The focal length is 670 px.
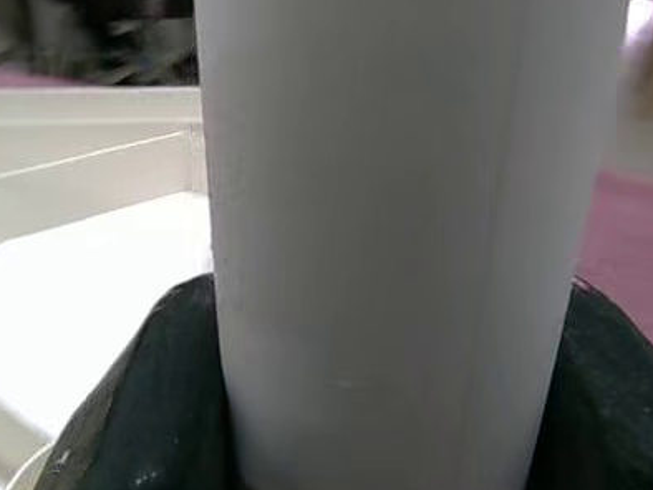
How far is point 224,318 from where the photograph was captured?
65mm

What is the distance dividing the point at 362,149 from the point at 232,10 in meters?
0.02

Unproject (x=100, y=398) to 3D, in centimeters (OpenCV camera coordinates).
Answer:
(-2.2, 1.5, 6.3)

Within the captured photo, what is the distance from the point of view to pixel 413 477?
6.5 cm

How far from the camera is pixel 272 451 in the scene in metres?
0.07

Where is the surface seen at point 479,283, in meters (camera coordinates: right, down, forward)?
(0.013, 0.003, 0.056)

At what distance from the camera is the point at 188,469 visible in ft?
0.20

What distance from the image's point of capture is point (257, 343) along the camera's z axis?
63 mm

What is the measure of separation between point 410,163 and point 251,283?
0.061 ft

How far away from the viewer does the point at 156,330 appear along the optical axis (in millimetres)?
70

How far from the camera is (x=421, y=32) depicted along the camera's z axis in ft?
0.17

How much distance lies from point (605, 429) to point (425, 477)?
17mm

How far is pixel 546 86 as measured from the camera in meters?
0.05

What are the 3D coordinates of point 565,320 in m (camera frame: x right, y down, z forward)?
(0.025, 0.008, 0.071)

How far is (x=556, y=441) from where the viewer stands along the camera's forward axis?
0.07 m

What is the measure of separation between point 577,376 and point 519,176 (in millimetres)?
24

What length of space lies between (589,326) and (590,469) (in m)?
0.01
